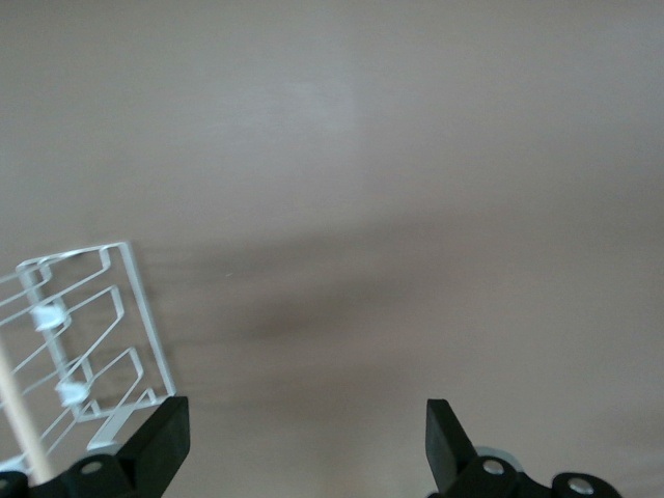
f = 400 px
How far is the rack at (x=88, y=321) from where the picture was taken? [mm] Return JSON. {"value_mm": 528}
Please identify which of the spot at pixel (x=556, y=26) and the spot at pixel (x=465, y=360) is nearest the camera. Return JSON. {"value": "spot at pixel (x=556, y=26)"}
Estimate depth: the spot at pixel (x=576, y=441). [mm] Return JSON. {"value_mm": 623}
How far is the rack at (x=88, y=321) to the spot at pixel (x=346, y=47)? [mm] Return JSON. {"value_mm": 480}
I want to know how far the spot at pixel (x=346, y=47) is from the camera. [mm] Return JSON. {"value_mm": 475}
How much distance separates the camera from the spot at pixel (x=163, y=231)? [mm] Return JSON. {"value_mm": 509}
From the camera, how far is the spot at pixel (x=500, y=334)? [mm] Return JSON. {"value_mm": 574}
